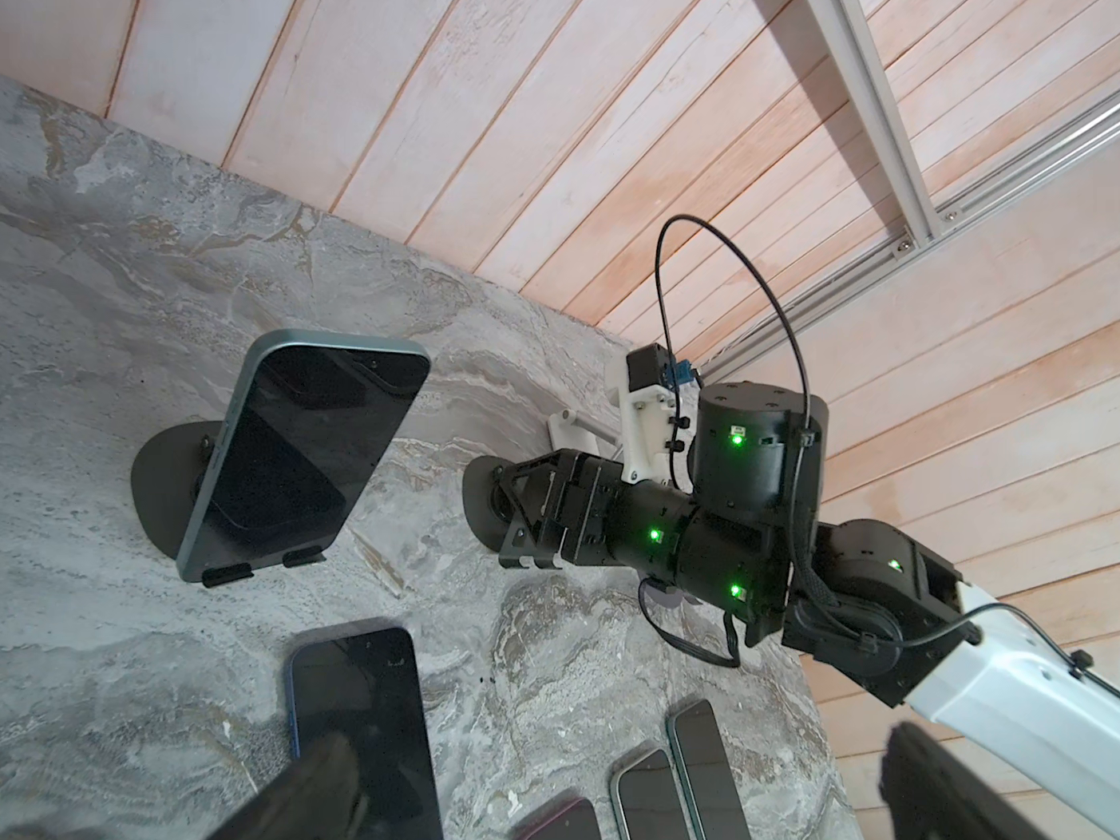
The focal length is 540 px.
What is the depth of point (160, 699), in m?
0.249
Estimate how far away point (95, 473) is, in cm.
26.5
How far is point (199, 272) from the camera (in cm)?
34.4
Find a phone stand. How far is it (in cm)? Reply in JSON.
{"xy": [172, 457], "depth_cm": 29.1}
